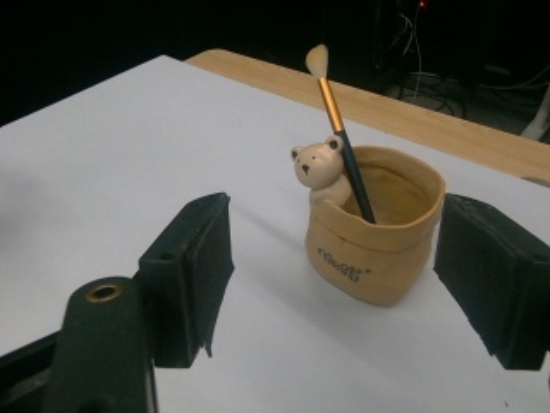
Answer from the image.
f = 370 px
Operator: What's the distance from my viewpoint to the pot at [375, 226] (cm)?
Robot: 19.2 centimetres.
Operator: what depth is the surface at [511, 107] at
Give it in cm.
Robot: 158.3 centimetres.
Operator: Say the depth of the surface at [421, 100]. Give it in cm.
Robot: 170.4 centimetres.
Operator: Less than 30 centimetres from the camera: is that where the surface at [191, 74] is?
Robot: No.
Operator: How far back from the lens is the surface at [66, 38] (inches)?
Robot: 28.2 inches.
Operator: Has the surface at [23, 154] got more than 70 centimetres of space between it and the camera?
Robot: No.
